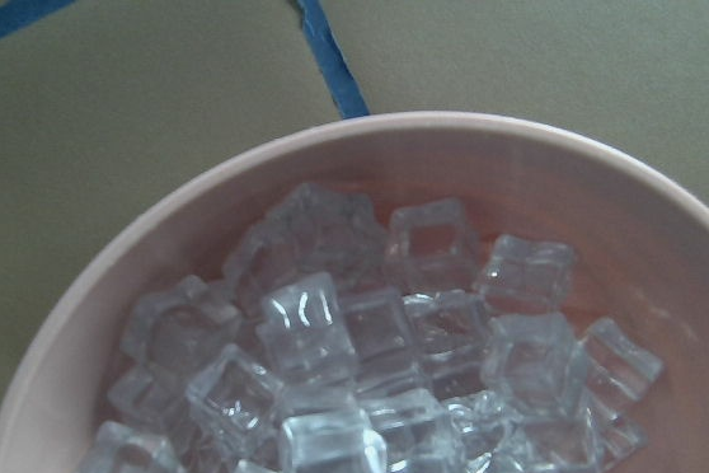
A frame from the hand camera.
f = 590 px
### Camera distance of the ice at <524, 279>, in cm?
18 centimetres or so.

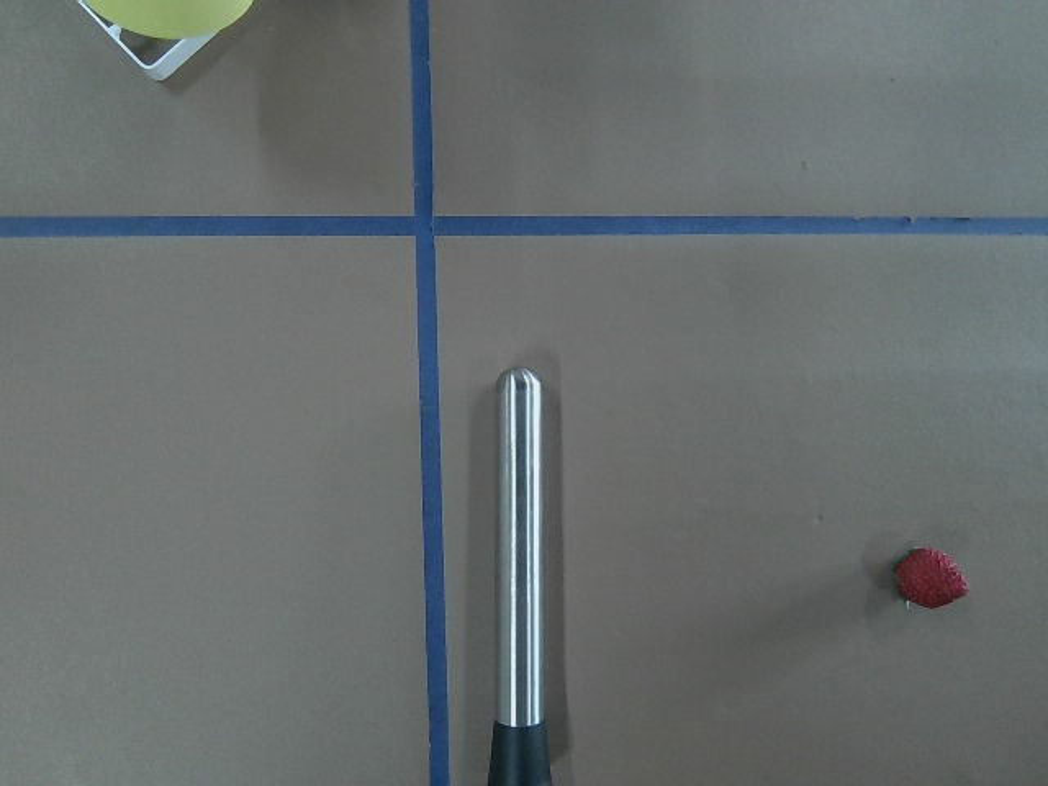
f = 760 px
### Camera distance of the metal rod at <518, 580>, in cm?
37 centimetres or so.

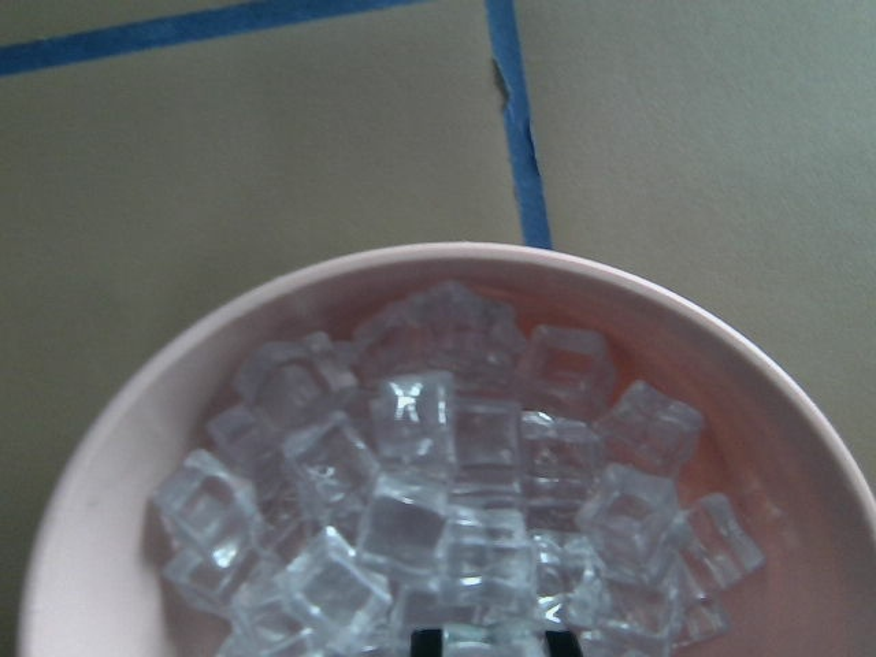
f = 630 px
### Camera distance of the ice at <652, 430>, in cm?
19 centimetres or so.

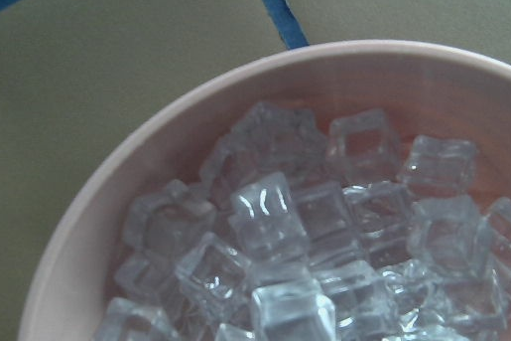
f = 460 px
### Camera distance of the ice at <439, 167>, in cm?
17 centimetres or so.

